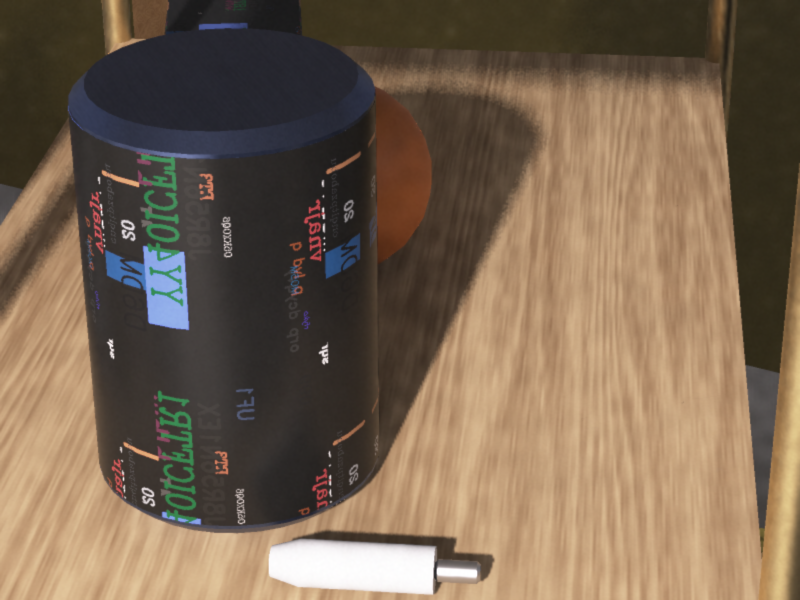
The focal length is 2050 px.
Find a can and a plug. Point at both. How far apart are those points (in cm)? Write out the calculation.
Can: pixel (230, 274), depth ≈ 47.9 cm
Plug: pixel (367, 566), depth ≈ 48.9 cm
Difference in the image plane ≈ 7.6 cm
Depth difference = 48.9 - 47.9 = 1.0 cm
Distance = sqrt(difference in the image plane^2 + depth difference^2) = sqrt(7.6^2 + 1.0^2) = 7.7 cm
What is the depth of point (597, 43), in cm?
343.6
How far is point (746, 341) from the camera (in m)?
2.538
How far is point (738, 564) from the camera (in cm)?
50.5
